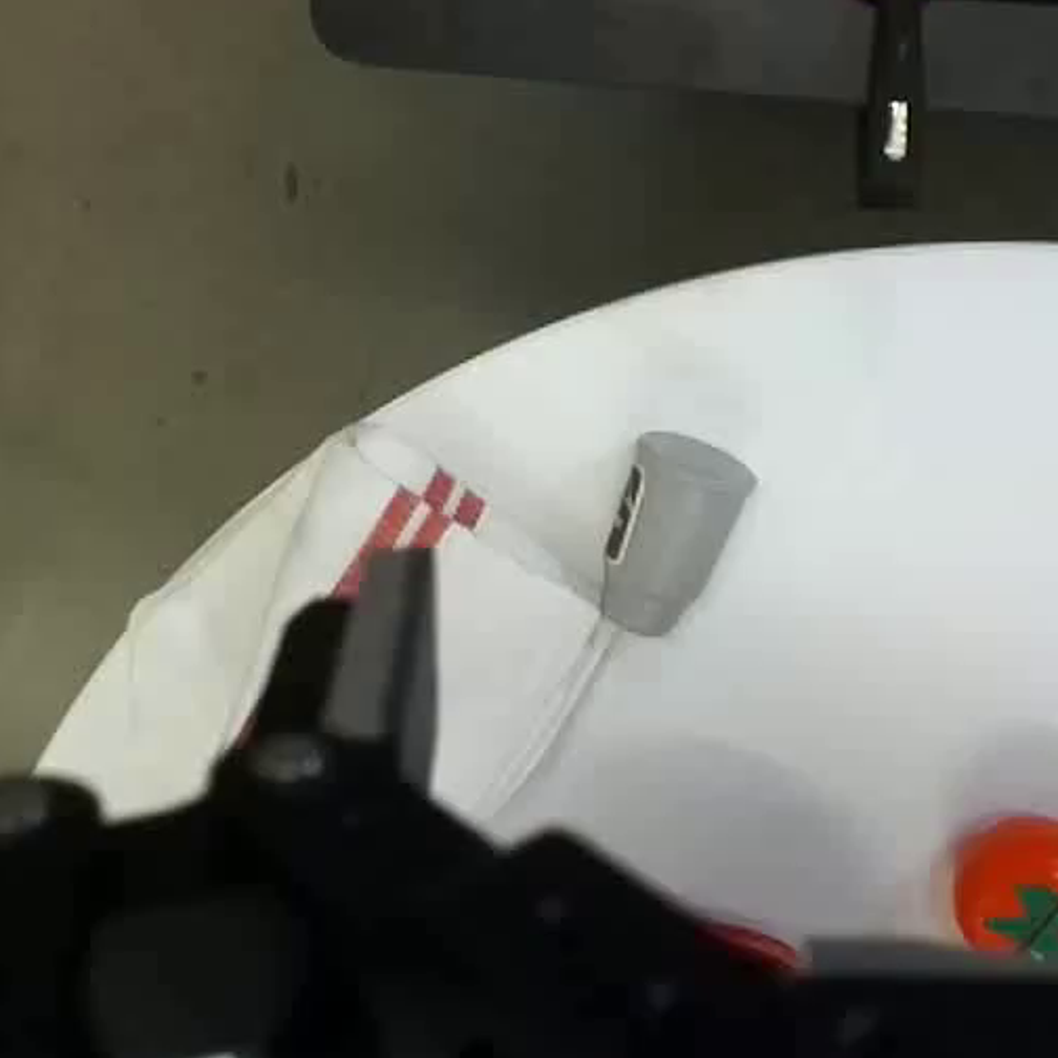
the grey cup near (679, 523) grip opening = 43 mm.
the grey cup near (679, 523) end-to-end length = 78 mm.
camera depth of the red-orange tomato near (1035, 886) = 559 mm.
